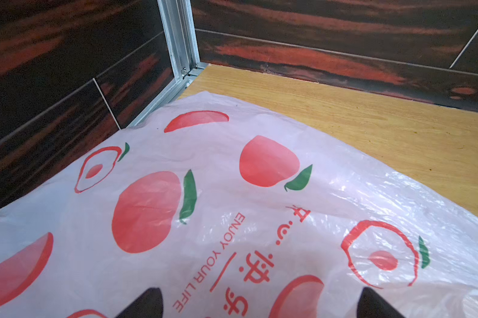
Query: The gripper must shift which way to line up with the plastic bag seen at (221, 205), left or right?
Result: Left.
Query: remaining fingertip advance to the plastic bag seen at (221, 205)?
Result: 63 mm.
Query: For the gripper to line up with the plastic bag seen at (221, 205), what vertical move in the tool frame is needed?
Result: Up 9 mm.
